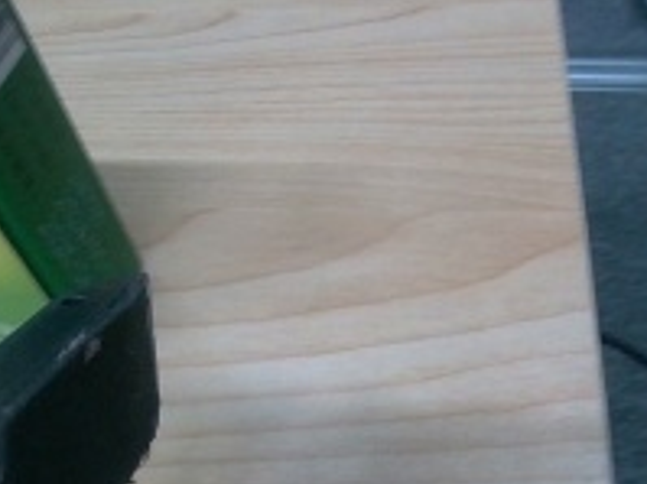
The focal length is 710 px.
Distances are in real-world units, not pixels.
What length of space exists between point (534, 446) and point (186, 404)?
6.7 cm

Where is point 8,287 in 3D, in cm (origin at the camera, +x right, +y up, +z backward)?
(-5.7, -0.8, -13.1)

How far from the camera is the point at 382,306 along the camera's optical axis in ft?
0.49

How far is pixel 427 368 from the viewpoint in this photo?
0.14m

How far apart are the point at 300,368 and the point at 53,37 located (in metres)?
0.17

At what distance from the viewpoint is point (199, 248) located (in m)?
0.17

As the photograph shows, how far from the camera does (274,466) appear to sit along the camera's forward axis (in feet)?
0.42

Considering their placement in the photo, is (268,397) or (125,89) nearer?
(268,397)

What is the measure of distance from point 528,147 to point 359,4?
3.65 inches

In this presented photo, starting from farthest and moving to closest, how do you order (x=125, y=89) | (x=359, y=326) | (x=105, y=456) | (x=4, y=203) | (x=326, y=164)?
(x=125, y=89)
(x=326, y=164)
(x=359, y=326)
(x=4, y=203)
(x=105, y=456)

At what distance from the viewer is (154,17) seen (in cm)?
25.4

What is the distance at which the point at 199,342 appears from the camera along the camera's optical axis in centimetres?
15.1

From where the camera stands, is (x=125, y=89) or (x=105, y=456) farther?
(x=125, y=89)

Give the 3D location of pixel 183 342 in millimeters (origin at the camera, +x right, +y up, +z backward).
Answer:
(-29, -22, -152)

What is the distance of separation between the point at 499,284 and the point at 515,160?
0.04 meters

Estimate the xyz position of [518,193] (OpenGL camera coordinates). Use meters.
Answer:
(0.047, 0.012, -0.169)

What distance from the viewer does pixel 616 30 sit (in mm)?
1286

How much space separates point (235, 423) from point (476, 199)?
7.8 centimetres

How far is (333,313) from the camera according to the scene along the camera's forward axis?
0.498ft

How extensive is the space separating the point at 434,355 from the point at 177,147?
99 millimetres

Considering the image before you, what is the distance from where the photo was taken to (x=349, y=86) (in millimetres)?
210

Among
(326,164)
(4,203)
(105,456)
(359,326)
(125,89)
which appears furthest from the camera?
(125,89)
